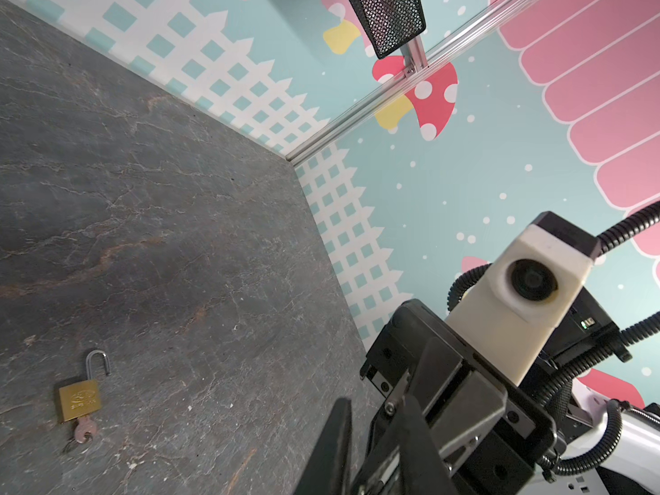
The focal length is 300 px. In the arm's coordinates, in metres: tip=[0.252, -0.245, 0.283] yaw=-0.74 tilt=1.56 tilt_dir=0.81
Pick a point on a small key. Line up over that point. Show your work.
Small key: at (85, 430)
Going straight down, the gripper lands: below the picture
Gap right in the picture ~ 0.000 m
Gap up in the picture ~ 0.089 m
Picture right, in the arm's axes = (cos(yaw), sin(yaw)) = (cos(-0.74), sin(-0.74)) = (0.738, -0.674)
Picture up, in the arm's axes = (-sin(yaw), cos(yaw)) = (0.674, 0.738)
Move = gap right * picture right + gap up * picture up = 0.000 * (0.738, -0.674) + 0.089 * (0.674, 0.738) = (0.060, 0.066) m
New position = tip + move = (0.252, -0.245) + (0.060, 0.066) = (0.312, -0.179) m
Distance to move = sqrt(0.060**2 + 0.066**2) = 0.089 m
Lined up to begin with (within 0.02 m)? 0.089 >= 0.02, so no
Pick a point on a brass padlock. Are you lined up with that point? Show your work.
Brass padlock: at (79, 394)
Going straight down, the gripper lands: below the picture
Gap right in the picture ~ -0.022 m
Gap up in the picture ~ 0.102 m
Picture right, in the arm's axes = (cos(yaw), sin(yaw)) = (cos(-0.74), sin(-0.74)) = (0.738, -0.674)
Picture up, in the arm's axes = (-sin(yaw), cos(yaw)) = (0.674, 0.738)
Move = gap right * picture right + gap up * picture up = -0.022 * (0.738, -0.674) + 0.102 * (0.674, 0.738) = (0.053, 0.090) m
New position = tip + move = (0.252, -0.245) + (0.053, 0.090) = (0.305, -0.155) m
Distance to move = sqrt(0.053**2 + 0.090**2) = 0.104 m
Lined up (within 0.02 m)? 0.104 >= 0.02, so no
